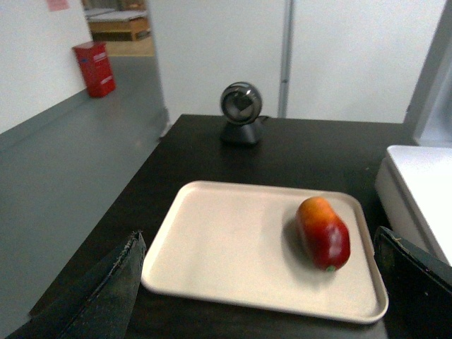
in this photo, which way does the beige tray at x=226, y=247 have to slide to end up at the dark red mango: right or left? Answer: right
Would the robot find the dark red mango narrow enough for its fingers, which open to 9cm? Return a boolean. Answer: true
